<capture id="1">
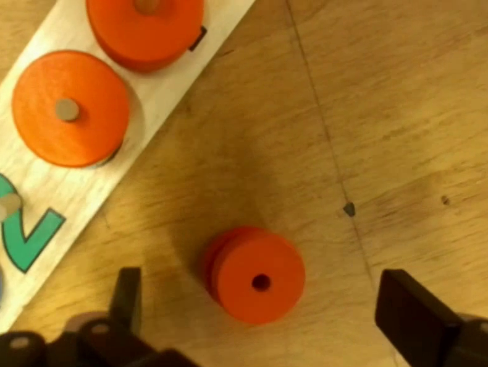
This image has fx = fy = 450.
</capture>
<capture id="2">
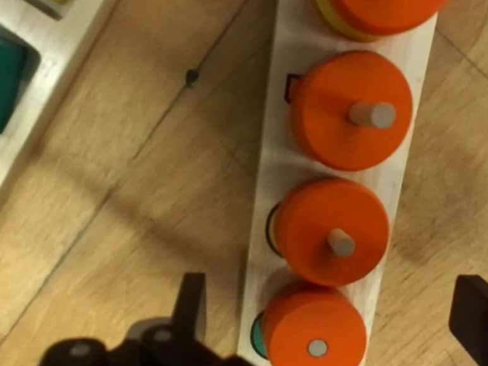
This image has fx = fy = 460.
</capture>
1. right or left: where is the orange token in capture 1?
left
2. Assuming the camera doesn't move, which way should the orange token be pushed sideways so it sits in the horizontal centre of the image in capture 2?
left
